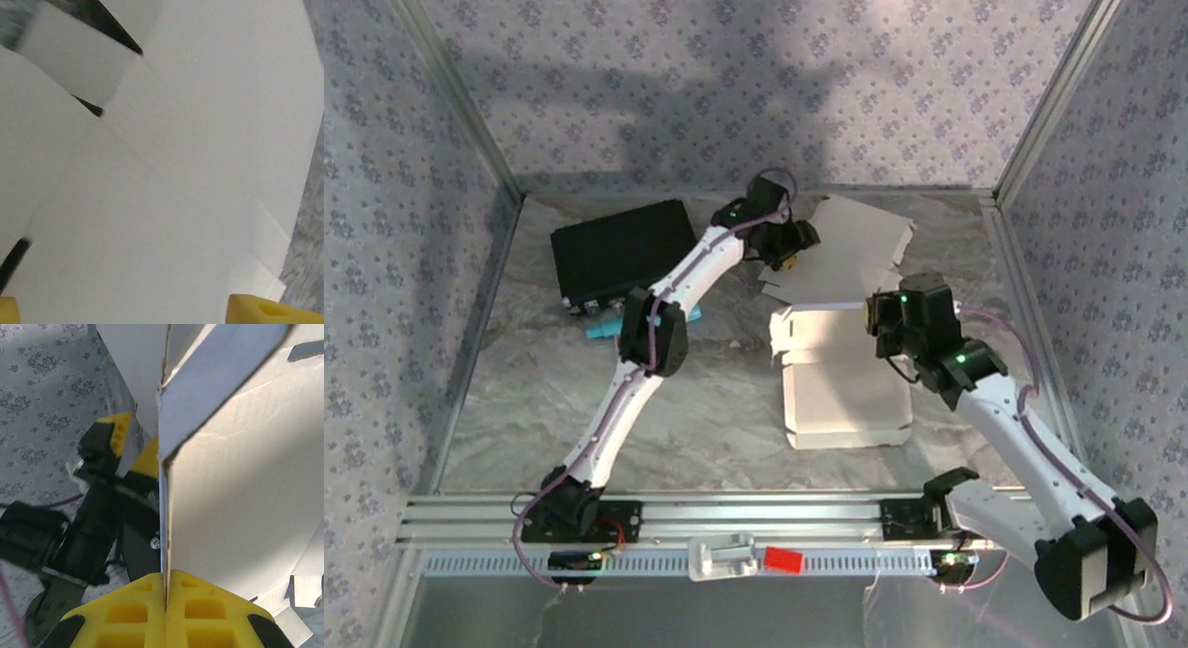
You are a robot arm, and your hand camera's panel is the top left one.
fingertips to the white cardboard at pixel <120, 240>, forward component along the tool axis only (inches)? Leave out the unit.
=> 2.8
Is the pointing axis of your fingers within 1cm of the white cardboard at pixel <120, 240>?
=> Nope.
